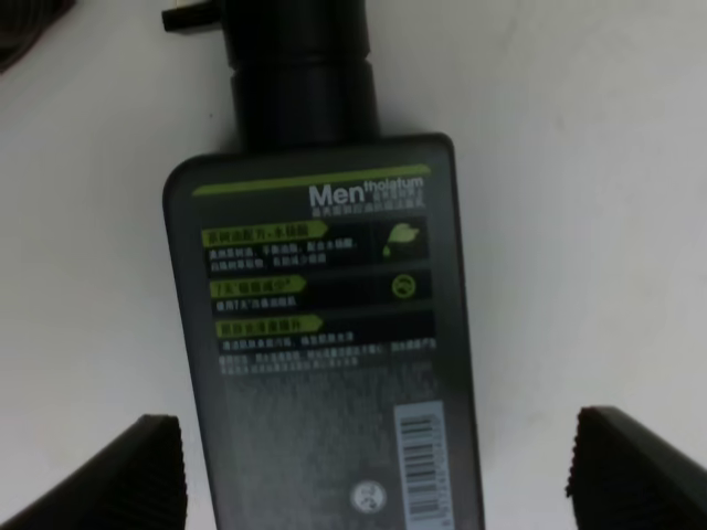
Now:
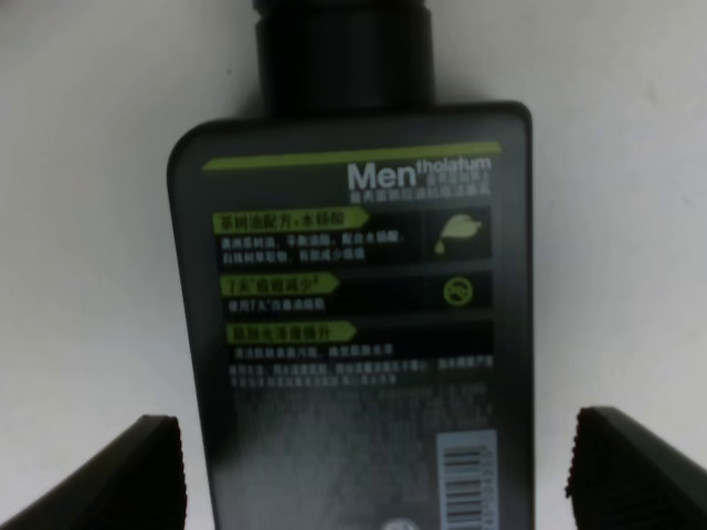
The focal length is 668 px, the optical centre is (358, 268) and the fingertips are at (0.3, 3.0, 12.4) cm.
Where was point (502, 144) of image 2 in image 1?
[430, 166]
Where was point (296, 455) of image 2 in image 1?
[278, 431]
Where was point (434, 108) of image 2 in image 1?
[376, 140]
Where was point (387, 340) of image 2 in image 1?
[348, 328]
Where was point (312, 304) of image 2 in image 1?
[285, 301]
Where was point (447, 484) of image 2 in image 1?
[405, 449]
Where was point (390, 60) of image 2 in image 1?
[339, 103]
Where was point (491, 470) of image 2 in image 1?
[440, 435]
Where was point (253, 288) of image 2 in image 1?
[236, 290]
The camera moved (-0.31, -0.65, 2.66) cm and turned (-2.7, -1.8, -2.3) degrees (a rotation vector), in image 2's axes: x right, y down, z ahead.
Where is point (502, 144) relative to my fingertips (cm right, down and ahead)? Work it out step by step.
Same point in image 1: (430, 166)
Lens distortion: small
Without the rotation = (430, 166) rotated by (2.7, 1.8, 2.3) degrees = (457, 137)
Shift in x = 457 - 502 = -45 px
Pixels from centre = 457 - 358 = 99 px
Depth = (focal length * move right - pixels from centre * move ahead) / shift = (668 * (-0.31) - 99 * 2.66) / (-45) = (-207.08 - 263.34) / (-45) = -470.42 / (-45) = 10.5 cm
Right of the camera = (x - centre x) * depth / focal length = (502 - 358) * 10.5 / 668 = 2.3 cm
Down from the camera = (y - centre y) * depth / focal length = (144 - 268) * 10.5 / 668 = -1.9 cm
From the fingertips = (right, down, depth) - fingertips = (2.3, -1.9, 10.5) - (0.3, 3.0, 12.4) = (2.0, -4.9, -1.9) cm
Between the fingers? no
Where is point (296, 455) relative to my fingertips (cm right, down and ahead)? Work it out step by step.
Same point in image 1: (278, 431)
Lens distortion: small
Without the rotation = (278, 431) rotated by (2.7, 1.8, 2.3) degrees = (294, 395)
Shift in y = 395 - 455 = -60 px
Pixels from centre = 395 - 268 = 127 px
Depth = (focal length * move down - pixels from centre * move ahead) / shift = (668 * (-0.65) - 127 * 2.66) / (-60) = (-434.2 - 337.82) / (-60) = -772.02 / (-60) = 12.9 cm
Right of the camera = (x - centre x) * depth / focal length = (296 - 358) * 12.9 / 668 = -1.2 cm
Down from the camera = (y - centre y) * depth / focal length = (455 - 268) * 12.9 / 668 = 3.6 cm
From the fingertips = (right, down, depth) - fingertips = (-1.2, 3.6, 12.9) - (0.3, 3.0, 12.4) = (-1.5, 0.6, 0.5) cm
Between the fingers? yes
